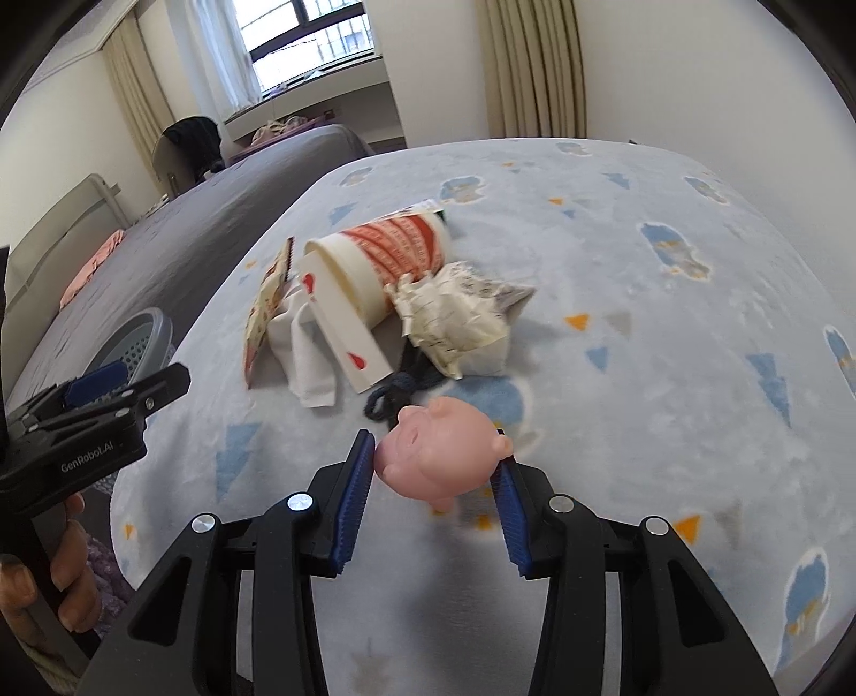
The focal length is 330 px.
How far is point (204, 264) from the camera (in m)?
0.505
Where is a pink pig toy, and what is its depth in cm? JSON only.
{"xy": [444, 448], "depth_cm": 9.6}
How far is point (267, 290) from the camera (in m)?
0.212
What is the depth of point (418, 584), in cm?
11.6
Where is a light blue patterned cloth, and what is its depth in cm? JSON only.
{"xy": [682, 378], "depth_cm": 14.4}
